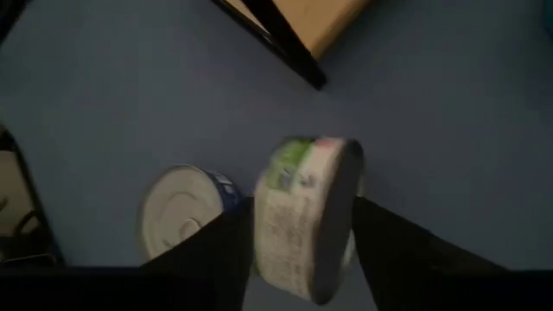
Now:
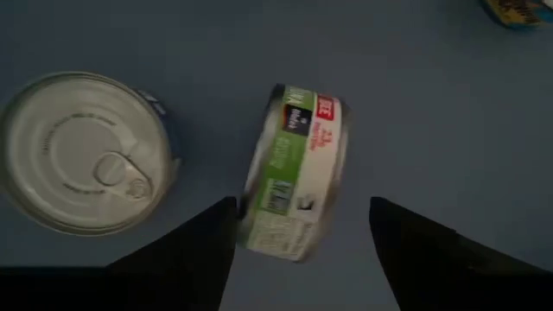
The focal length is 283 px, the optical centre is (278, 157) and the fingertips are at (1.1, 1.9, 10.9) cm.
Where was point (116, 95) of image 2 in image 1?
[198, 178]
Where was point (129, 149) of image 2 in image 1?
[200, 217]
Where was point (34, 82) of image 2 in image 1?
[156, 177]
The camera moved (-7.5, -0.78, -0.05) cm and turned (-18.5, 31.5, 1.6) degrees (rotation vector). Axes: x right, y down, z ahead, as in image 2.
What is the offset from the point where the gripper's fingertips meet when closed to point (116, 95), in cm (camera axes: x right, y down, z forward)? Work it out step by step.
Match in image 1: (198, 178)
Lens distortion: small
With the camera's turn undone = (198, 178) rotated by (18.5, -31.5, -1.6) degrees = (-38, 77)
Parallax in x = -38 - 116 = -154 px
Pixels from centre = -38 - 278 = -316 px
Depth = (focal length * move right - pixels from centre * move ahead) / parallax = (283 * (-7.5) - (-316) * (-0.05)) / (-154) = (-2122.5 - 15.8) / (-154) = -2138.3 / (-154) = 13.9 cm
Right of the camera: about -8.1 cm
Down from the camera: about -3.1 cm
Offset = (right, down, depth) - fingertips = (-8.1, -3.1, 13.9) - (1.1, 1.9, 10.9) = (-9.2, -5.0, 3.0) cm
Would closing now pinch that exact spot? no
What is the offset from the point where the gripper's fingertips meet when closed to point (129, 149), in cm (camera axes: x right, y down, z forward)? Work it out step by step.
Match in image 1: (200, 217)
Lens distortion: small
With the camera's turn undone = (200, 217) rotated by (18.5, -31.5, -1.6) degrees = (-19, 133)
Parallax in x = -19 - 129 = -148 px
Pixels from centre = -19 - 278 = -297 px
Depth = (focal length * move right - pixels from centre * move ahead) / parallax = (283 * (-7.5) - (-297) * (-0.05)) / (-148) = (-2122.5 - 14.85) / (-148) = -2137.35 / (-148) = 14.4 cm
Right of the camera = (x - centre x) * depth / focal length = (129 - 278) * 14.4 / 283 = -7.6 cm
Down from the camera = (y - centre y) * depth / focal length = (149 - 157) * 14.4 / 283 = -0.4 cm
Offset = (right, down, depth) - fingertips = (-7.6, -0.4, 14.4) - (1.1, 1.9, 10.9) = (-8.7, -2.3, 3.5) cm
Would closing now pinch that exact spot? no
